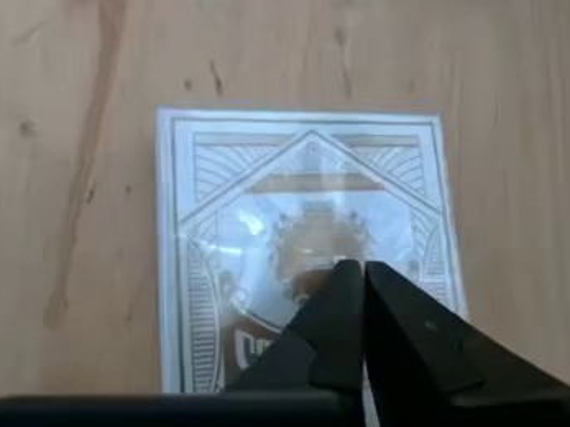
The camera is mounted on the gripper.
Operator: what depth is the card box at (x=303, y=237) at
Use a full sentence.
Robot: The estimated depth of the card box at (x=303, y=237) from the camera is 11.7 centimeters.
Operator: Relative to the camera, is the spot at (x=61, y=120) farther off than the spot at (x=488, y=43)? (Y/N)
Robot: N
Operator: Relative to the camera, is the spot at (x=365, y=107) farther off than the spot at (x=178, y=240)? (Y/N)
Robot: Y
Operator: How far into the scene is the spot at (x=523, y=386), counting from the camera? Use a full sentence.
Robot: The distance between the lens and the spot at (x=523, y=386) is 5.8 centimeters.
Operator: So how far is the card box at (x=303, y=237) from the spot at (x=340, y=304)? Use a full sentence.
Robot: Measured in 3D, the distance from the card box at (x=303, y=237) to the spot at (x=340, y=304) is 3.6 centimeters.
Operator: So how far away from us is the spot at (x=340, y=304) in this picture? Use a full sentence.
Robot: The spot at (x=340, y=304) has a depth from the camera of 8.3 centimeters.
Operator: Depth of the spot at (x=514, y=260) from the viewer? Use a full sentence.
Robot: The distance from the camera to the spot at (x=514, y=260) comes out to 13.5 centimeters.
